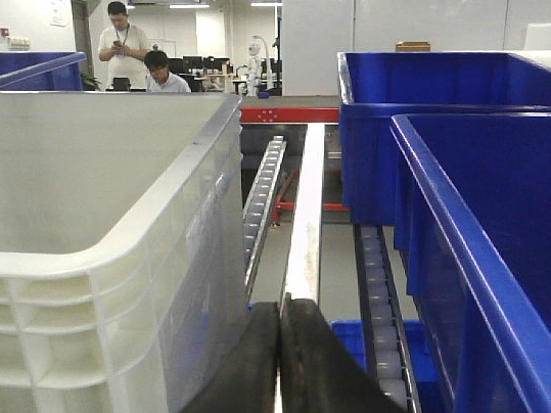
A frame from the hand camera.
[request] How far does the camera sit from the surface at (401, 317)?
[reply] 52.4 centimetres.
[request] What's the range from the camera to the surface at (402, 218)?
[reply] 57.3 centimetres.
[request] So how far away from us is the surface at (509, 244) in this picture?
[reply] 62.7 centimetres.
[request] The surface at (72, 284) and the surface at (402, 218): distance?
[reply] 45.5 centimetres.
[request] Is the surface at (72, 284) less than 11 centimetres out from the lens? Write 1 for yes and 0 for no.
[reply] 0
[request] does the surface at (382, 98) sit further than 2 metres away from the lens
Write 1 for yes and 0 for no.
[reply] 0
